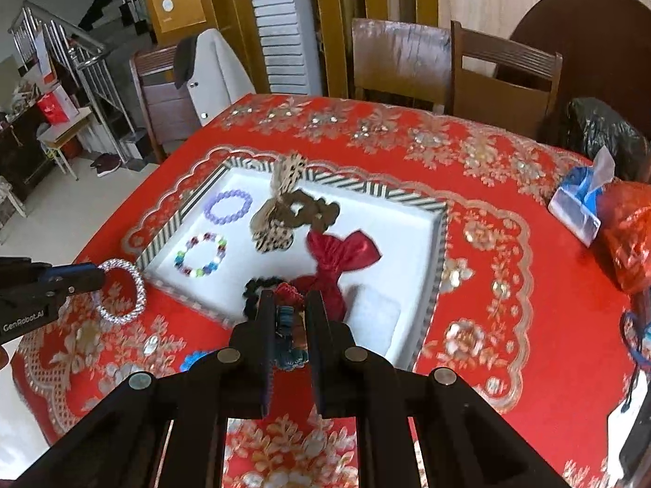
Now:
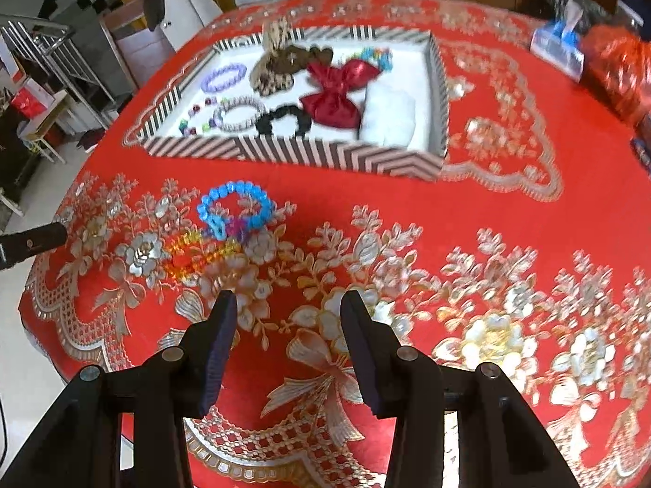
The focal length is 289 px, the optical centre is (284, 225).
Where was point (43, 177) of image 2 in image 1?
[52, 185]
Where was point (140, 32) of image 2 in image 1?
[167, 84]
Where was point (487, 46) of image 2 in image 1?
[503, 206]
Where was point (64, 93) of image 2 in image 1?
[89, 110]
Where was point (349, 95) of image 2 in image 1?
[342, 281]
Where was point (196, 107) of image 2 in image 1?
[195, 239]
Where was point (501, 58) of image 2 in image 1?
[514, 224]
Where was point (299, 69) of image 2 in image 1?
[301, 224]
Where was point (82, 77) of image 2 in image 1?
[108, 100]
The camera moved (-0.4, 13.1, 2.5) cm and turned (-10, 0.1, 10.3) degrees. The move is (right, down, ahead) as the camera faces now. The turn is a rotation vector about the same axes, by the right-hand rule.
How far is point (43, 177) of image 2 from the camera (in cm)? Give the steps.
In image 1: (52, 185)
Lens distortion: too large to triangulate
Depth ≈ 214.1 cm
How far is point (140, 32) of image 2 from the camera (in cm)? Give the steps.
In image 1: (167, 84)
Lens distortion: too large to triangulate
Depth ≈ 80.0 cm
